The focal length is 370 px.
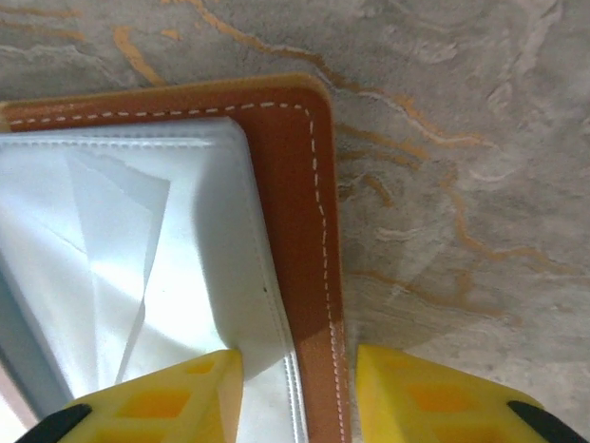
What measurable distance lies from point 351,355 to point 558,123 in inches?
2.70

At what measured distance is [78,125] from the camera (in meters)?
0.07

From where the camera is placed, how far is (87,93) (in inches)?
2.81

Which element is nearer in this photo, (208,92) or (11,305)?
(208,92)

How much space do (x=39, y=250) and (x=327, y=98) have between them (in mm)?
77

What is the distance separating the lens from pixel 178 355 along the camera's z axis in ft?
0.32

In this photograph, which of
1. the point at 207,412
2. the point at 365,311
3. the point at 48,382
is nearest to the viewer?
the point at 207,412

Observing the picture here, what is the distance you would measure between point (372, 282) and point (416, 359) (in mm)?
19

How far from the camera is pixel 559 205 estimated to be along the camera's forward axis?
0.244ft

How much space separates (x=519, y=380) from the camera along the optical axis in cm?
9.5

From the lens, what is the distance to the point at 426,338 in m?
0.09

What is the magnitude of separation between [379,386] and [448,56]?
61 millimetres

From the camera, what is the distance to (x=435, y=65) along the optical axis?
0.213ft

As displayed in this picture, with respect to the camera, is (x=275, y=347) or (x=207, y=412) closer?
(x=207, y=412)

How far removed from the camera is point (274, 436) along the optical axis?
0.11 m

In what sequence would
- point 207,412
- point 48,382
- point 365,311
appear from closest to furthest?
point 207,412 < point 365,311 < point 48,382

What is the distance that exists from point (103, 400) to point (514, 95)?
92mm

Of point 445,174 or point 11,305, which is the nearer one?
point 445,174

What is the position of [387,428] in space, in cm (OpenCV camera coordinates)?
(1.6, 3.6, 6.4)

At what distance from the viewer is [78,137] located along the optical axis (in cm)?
7.3

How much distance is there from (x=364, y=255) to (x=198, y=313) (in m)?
0.04

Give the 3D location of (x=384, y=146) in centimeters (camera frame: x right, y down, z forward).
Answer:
(1.7, -1.4, 7.2)

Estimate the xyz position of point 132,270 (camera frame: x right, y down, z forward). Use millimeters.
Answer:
(-38, 12, 87)
